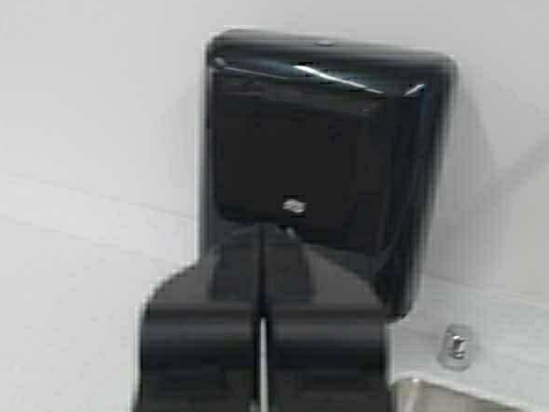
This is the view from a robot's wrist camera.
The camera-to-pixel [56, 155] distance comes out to 105.7 cm.
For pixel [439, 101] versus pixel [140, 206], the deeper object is pixel [140, 206].
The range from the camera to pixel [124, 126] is 98.2 cm.
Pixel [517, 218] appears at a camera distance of 81.2 cm.
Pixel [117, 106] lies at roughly 97.4 cm from the camera.
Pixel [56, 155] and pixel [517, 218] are 74.4 cm apart.
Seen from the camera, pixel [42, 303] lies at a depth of 90.3 cm.
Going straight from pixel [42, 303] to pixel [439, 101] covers 62.9 cm.
